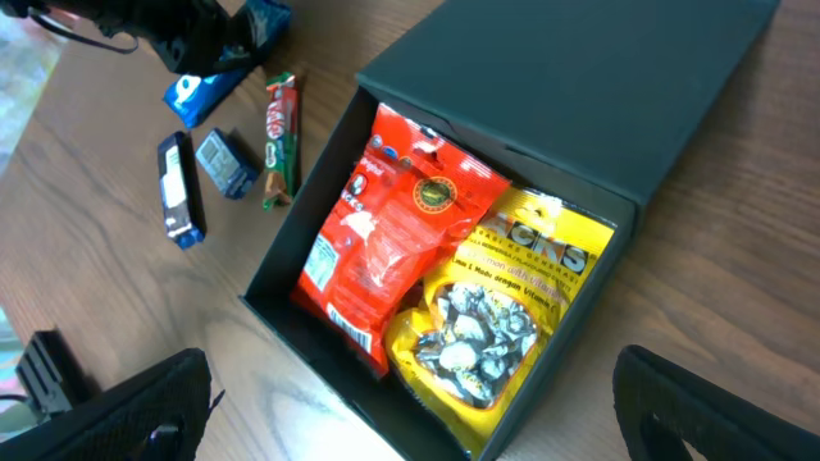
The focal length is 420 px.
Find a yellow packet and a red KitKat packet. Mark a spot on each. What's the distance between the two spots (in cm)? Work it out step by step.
Yellow packet: at (465, 346), depth ≈ 25.8 cm
Red KitKat packet: at (419, 194), depth ≈ 27.7 cm
Difference across the image ≈ 10.0 cm
Depth difference = 27.7 - 25.8 = 1.9 cm
Total distance = √(difference across the image² + depth difference²) = √(10.0² + 1.9²) = 10.2 cm
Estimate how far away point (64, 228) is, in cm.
58.4
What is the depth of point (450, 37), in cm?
29.4
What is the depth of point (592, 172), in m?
0.210
